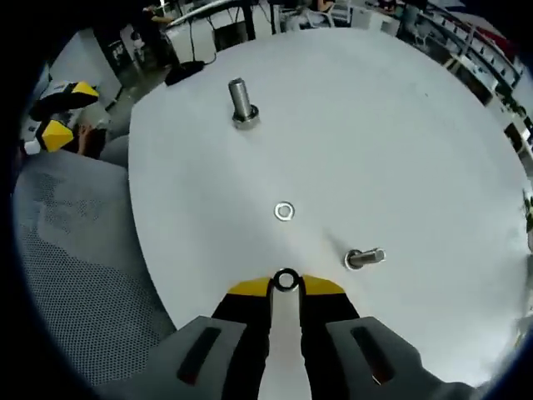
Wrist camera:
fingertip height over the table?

2.1 cm.

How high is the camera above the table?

16.1 cm.

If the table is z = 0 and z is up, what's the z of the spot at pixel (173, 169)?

0.0 cm.

